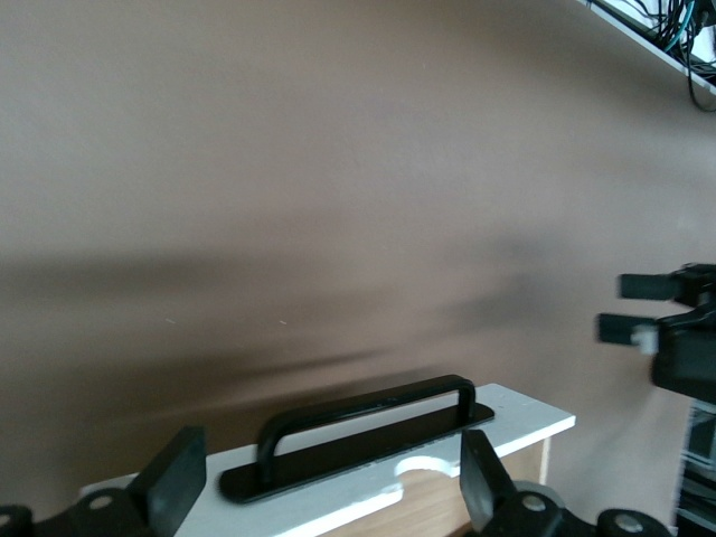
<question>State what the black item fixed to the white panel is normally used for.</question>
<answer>It is a handle, normally gripped to pull, open or lift the thing it is attached to.</answer>
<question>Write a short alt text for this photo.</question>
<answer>Robot gripper near a black handle on a white panel</answer>
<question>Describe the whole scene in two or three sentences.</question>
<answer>Two black gripper fingers reach in from the bottom of the view on either side of a black handle, which is mounted on a white panel with a light wood-coloured surface beneath it. Behind it is a plain, brownish-beige surface with soft shadows. Another black mechanical device juts in from the right, and a tangle of cables is visible in the top right corner.</answer>
<question>Need to know the nearer one: the handle at column 369, row 432 or the point at column 584, row 357.</question>
<answer>The handle at column 369, row 432.</answer>
<question>Do you think the point at column 46, row 162 or the point at column 214, row 281 is closer to the camera?</question>
<answer>The point at column 46, row 162.</answer>
